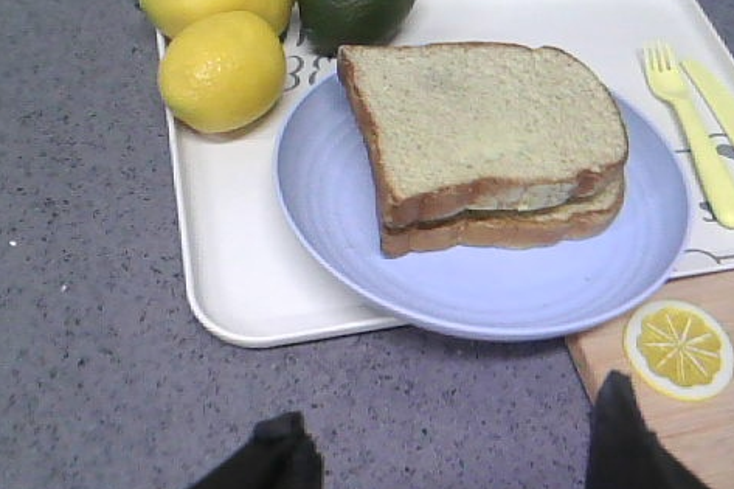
The width of the sandwich at (497,140) is 5.4 inches.
The segment joining the white tray at (256,291) and the pale blue plate at (556,291) has a length of 6.0 inches.
